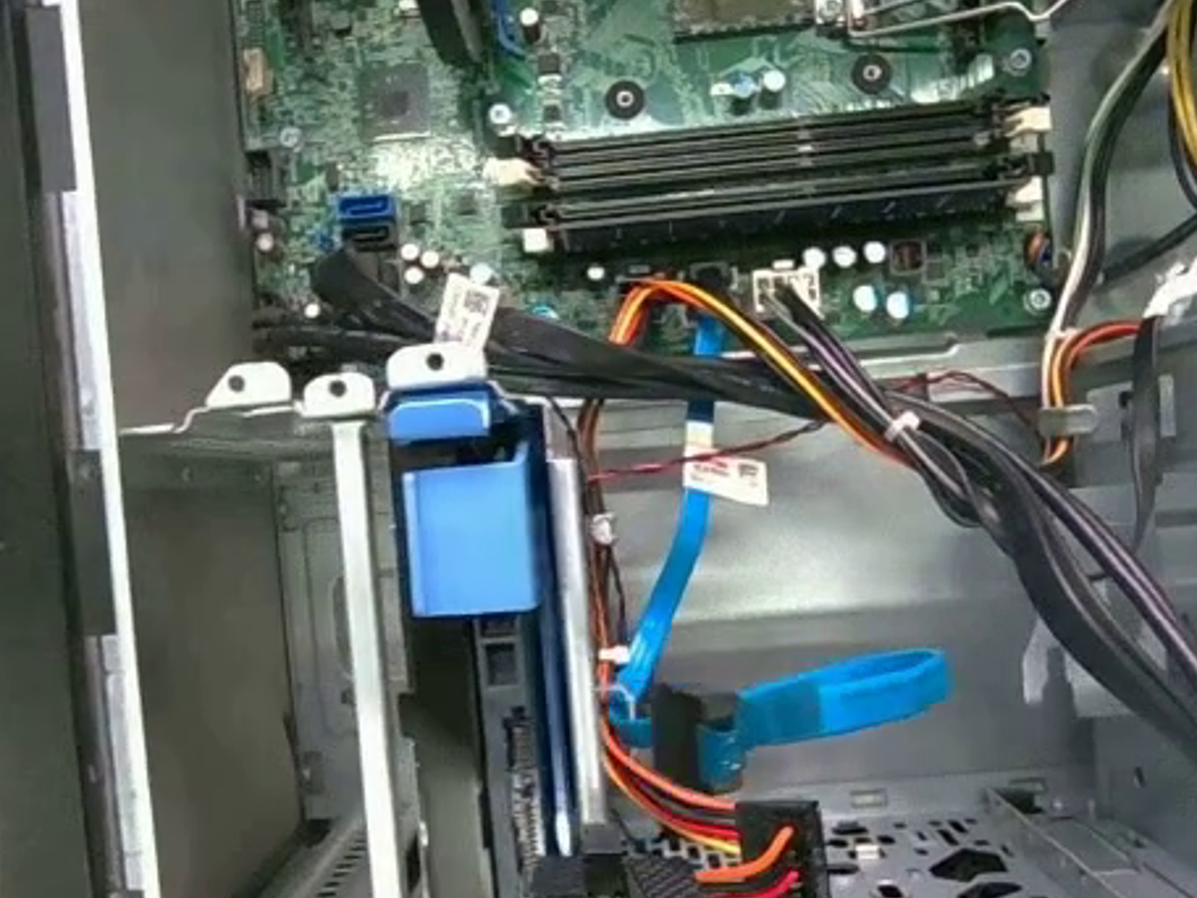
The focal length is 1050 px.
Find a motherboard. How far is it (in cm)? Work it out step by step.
Pixel: (555, 85)
Edge pixels: (242, 101), (1040, 101)
Apparent size = 1040 - 242 = 798 px
Actual size ~ 24.2 cm
Distance from the camera = focal length * actual size / apparent size = 1050 * 24.2 / 798 = 31.8 cm
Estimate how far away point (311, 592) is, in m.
0.343
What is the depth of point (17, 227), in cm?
17.2
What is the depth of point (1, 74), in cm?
17.2
